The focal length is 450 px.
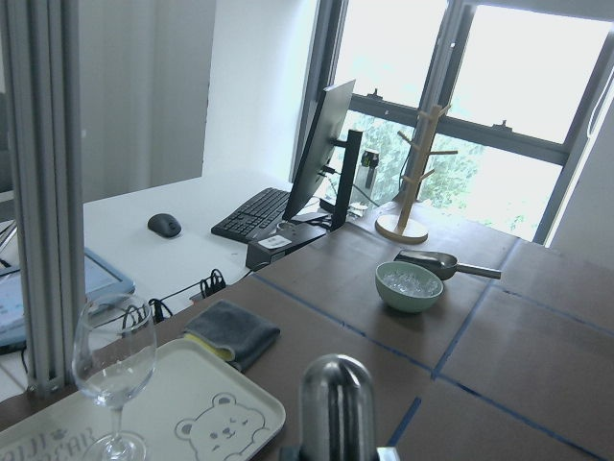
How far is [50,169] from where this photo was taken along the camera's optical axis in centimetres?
48.1

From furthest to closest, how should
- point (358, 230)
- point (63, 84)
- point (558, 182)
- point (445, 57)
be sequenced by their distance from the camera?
point (445, 57) > point (558, 182) > point (358, 230) > point (63, 84)

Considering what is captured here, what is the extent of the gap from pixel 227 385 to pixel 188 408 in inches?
2.55

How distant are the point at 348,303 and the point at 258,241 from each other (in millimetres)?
349

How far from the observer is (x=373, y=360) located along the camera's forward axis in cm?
72.9

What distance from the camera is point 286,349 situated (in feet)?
2.36

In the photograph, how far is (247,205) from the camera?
4.833 feet

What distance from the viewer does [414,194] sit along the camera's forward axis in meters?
1.23

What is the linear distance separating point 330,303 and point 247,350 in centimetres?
23.7

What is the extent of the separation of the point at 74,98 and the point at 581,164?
2.45 metres

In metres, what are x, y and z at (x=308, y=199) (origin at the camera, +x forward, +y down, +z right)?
(1.235, -0.094, 0.003)

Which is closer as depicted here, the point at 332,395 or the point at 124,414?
the point at 332,395

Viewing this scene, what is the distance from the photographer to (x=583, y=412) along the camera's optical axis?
695 millimetres

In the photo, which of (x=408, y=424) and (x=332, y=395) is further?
(x=408, y=424)

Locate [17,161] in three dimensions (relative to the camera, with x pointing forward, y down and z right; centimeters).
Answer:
(46.3, -7.4, -30.2)

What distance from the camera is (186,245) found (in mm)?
1182

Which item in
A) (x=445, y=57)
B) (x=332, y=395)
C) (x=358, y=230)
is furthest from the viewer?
(x=445, y=57)

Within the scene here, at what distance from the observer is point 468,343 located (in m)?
0.82

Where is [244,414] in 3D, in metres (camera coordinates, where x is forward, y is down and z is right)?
(0.580, 0.236, -0.082)

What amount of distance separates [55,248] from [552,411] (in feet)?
2.42

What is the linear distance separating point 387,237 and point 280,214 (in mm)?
383

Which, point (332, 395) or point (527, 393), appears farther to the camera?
point (527, 393)

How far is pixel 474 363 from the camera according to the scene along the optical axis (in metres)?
0.76
